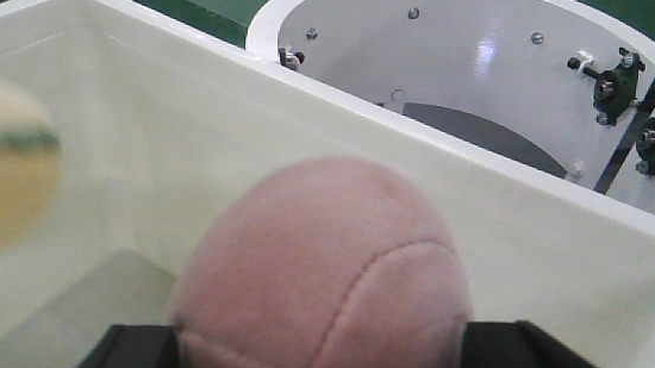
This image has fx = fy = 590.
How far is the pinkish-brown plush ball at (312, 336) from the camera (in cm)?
10.7
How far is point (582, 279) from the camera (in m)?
0.269
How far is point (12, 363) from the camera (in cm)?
39.2
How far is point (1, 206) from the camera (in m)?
0.263
